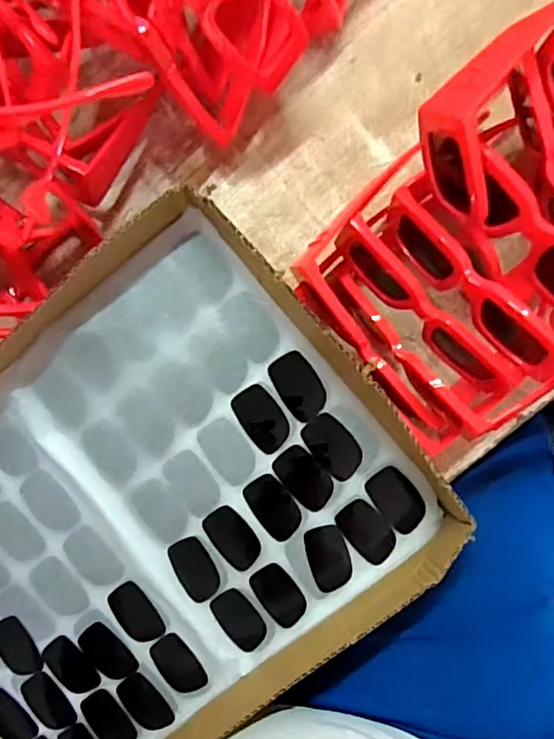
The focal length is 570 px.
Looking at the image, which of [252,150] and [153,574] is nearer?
[153,574]

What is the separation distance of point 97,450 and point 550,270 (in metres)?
0.339

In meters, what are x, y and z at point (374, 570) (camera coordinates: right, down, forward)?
(0.071, 0.154, 0.417)

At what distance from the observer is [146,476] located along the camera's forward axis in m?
0.418

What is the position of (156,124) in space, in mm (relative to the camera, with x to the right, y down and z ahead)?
(-93, -168, 462)

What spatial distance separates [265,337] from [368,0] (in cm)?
23.9

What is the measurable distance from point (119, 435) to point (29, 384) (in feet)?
0.255

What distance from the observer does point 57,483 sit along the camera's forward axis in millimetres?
418

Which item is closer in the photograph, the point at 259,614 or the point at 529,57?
the point at 529,57

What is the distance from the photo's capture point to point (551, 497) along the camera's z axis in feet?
1.556

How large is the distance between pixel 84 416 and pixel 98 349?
51mm

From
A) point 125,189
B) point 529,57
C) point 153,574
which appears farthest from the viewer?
point 125,189

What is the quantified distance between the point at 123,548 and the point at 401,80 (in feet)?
1.286

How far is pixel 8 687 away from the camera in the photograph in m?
0.391

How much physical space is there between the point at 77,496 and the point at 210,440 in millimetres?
113

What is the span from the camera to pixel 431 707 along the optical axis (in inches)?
15.22

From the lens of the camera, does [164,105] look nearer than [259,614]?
No

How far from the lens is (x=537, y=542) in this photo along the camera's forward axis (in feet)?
1.472

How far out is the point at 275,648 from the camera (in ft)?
1.332

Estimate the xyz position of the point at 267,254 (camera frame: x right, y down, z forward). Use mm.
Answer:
(-11, -76, 454)

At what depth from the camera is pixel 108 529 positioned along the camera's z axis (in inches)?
16.27

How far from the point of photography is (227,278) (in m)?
0.438

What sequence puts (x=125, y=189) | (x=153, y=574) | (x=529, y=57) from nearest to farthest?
(x=529, y=57) → (x=153, y=574) → (x=125, y=189)
